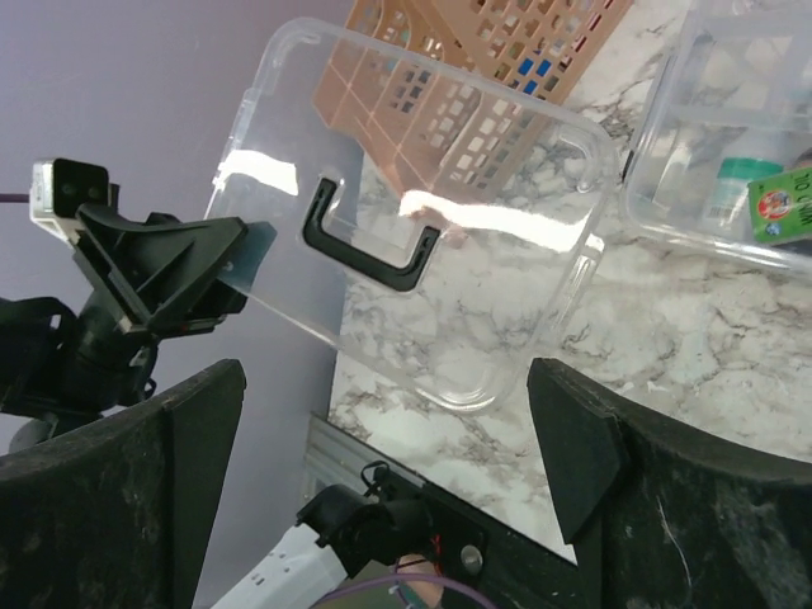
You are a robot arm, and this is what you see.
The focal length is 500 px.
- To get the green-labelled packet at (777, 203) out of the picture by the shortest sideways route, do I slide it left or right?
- right
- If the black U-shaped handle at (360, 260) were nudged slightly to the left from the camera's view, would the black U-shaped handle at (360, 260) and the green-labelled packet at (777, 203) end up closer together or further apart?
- further apart
